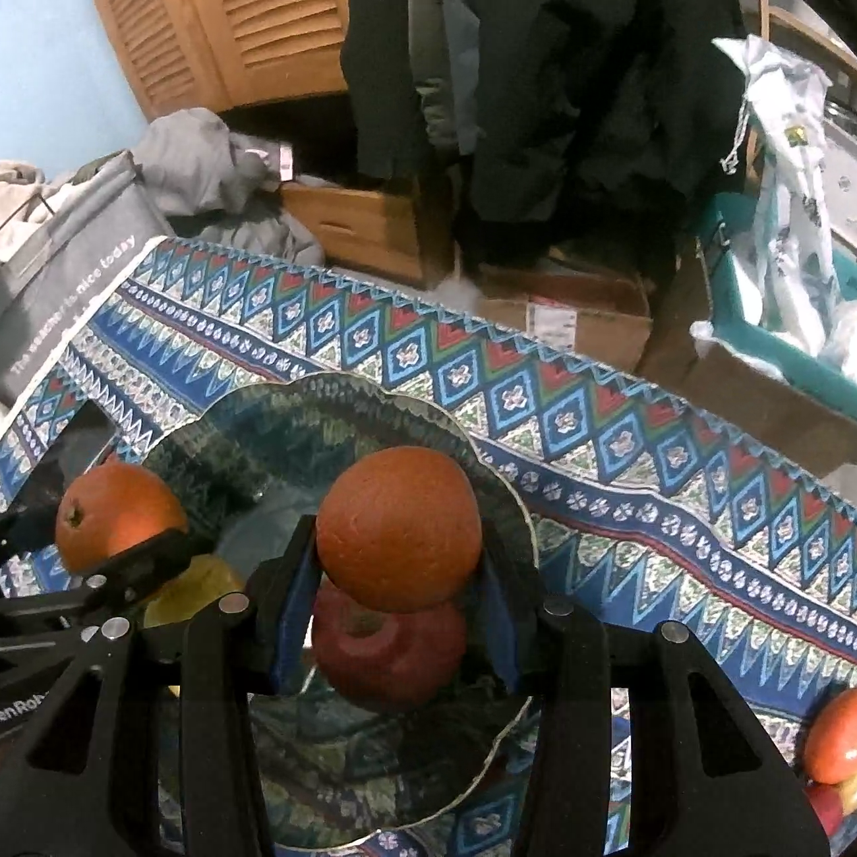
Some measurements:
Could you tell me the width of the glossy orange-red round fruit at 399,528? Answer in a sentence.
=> Side to side, the width of the glossy orange-red round fruit at 399,528 is about 4.2 cm.
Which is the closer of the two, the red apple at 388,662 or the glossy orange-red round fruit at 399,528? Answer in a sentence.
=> The red apple at 388,662 and the glossy orange-red round fruit at 399,528 differ in depth, and the closer of them is the glossy orange-red round fruit.
